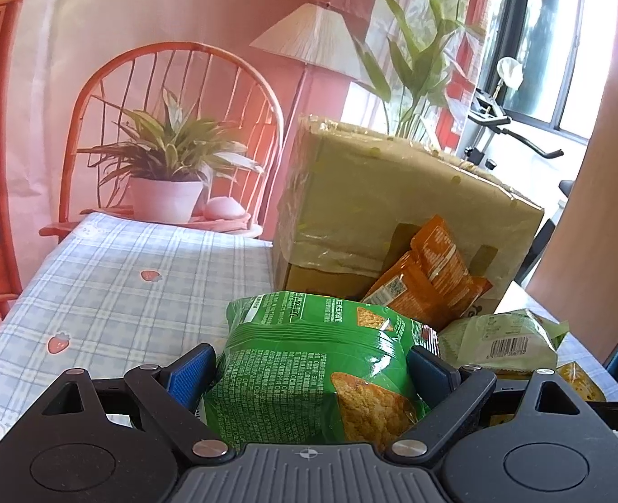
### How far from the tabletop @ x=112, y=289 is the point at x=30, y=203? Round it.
around 31 cm

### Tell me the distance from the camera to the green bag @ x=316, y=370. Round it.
around 11 cm

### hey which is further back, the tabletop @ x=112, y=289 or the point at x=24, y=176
the point at x=24, y=176

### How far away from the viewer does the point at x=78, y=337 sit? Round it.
around 27 cm

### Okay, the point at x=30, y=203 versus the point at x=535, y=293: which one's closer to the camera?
the point at x=30, y=203

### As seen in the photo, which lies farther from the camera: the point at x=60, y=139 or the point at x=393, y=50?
the point at x=393, y=50

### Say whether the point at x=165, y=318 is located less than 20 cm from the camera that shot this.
no

